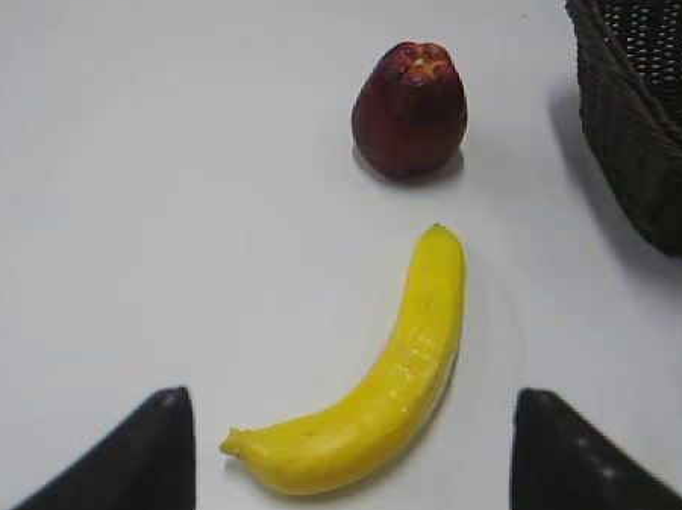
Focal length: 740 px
[INFO] forward end effector travel left to the banana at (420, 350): 226 millimeters.
[INFO] the banana lateral position vs fingertips: 37 millimeters to the right.
